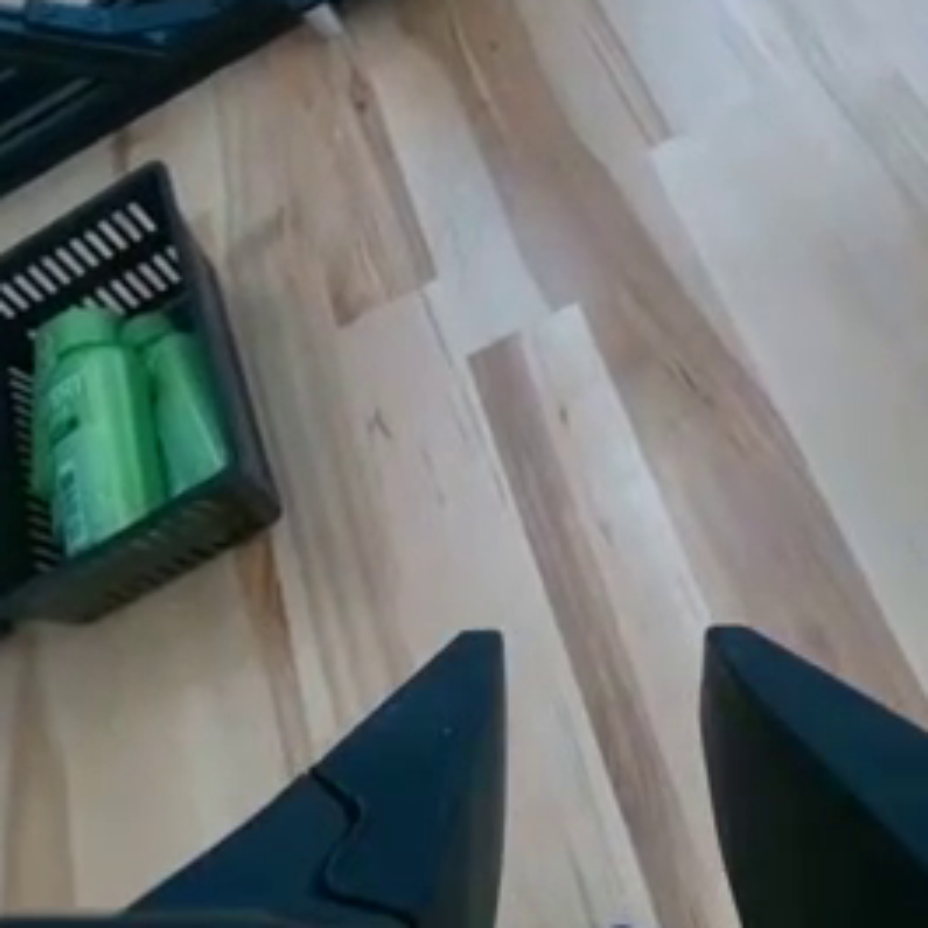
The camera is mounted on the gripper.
**Question:** How wide does the green bottle near column 96, row 418 measure? Give it in mm.
**Answer:** 37 mm

